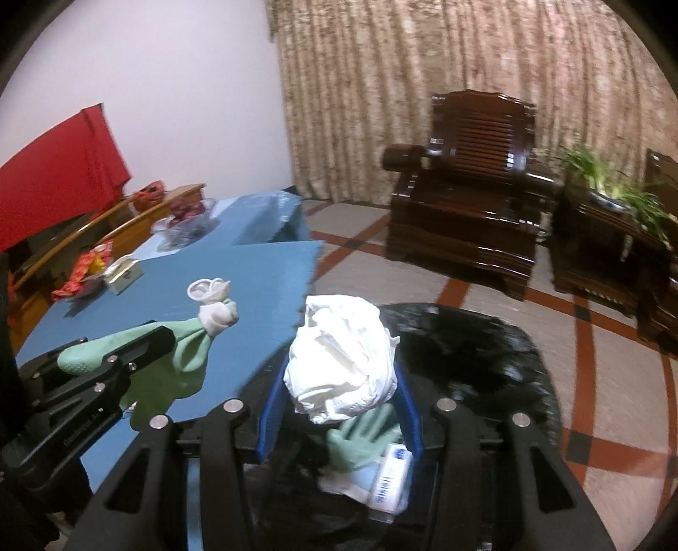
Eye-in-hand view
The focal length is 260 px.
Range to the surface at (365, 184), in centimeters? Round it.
220 centimeters
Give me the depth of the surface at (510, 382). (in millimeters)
225 millimeters
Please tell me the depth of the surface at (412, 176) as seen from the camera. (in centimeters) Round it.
120 centimeters
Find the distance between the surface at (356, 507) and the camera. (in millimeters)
216 millimeters
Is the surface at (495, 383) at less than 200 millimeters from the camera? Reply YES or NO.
NO
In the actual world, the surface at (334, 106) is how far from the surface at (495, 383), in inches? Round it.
93 inches
